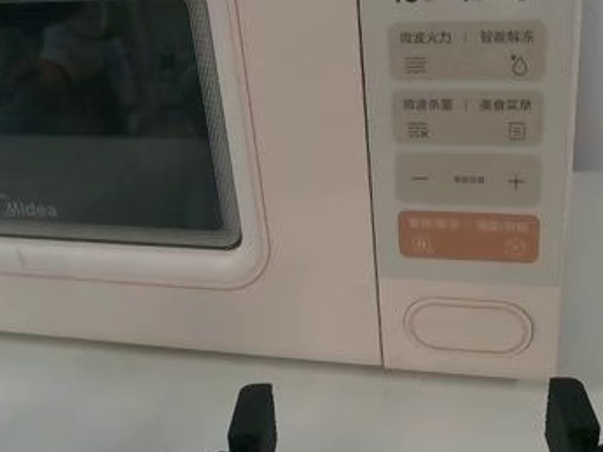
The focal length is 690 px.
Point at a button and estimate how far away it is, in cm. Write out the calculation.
Position in the image: (469, 323)
Endpoints: (404, 323), (531, 329)
Span in the image = √((531 - 404)² + (329 - 323)²) = 127 px
Real span ≈ 5.7 cm
Distance from the camera = focal length · real span / span in the image = 690 · 5.7 / 127 = 31.0 cm
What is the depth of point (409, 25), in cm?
25.7
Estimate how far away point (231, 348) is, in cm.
34.6
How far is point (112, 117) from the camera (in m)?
0.305
